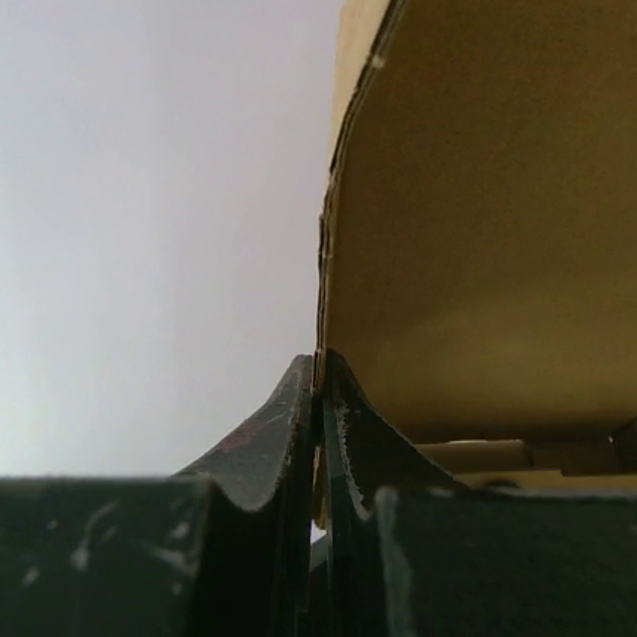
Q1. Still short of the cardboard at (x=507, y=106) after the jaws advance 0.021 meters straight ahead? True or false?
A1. true

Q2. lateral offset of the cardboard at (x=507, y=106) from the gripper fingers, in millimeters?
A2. right 47

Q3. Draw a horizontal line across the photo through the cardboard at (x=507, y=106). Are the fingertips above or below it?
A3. below

